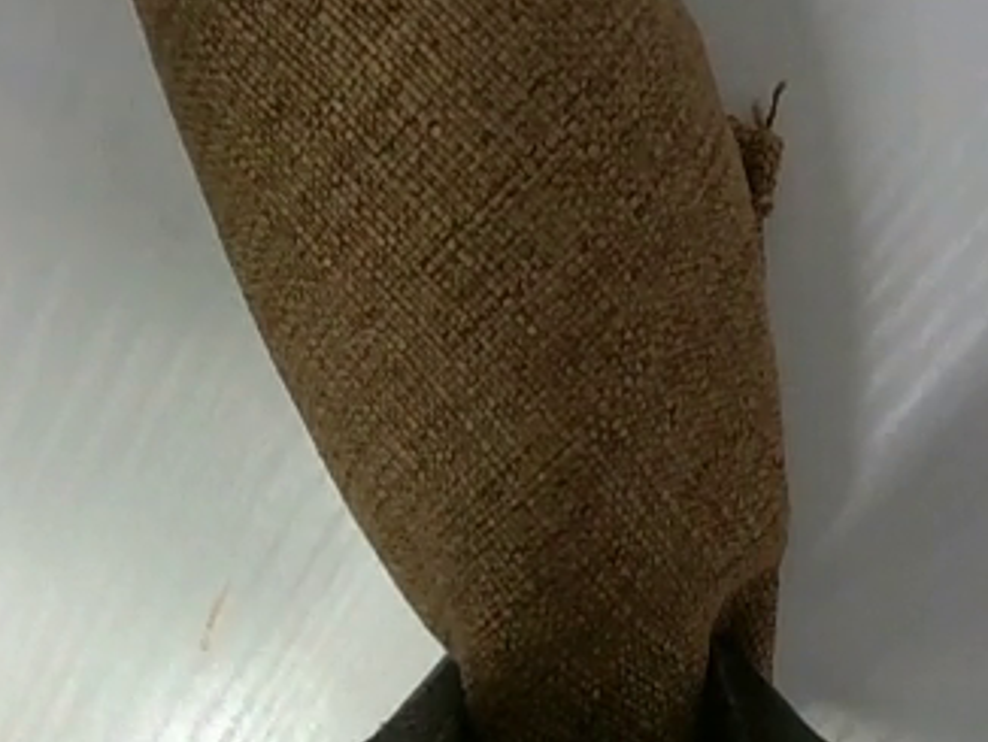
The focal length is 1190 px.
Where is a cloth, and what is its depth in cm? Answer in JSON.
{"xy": [425, 40], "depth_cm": 9.8}
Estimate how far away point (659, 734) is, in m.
0.12
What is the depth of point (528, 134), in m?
0.10
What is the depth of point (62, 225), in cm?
16.7
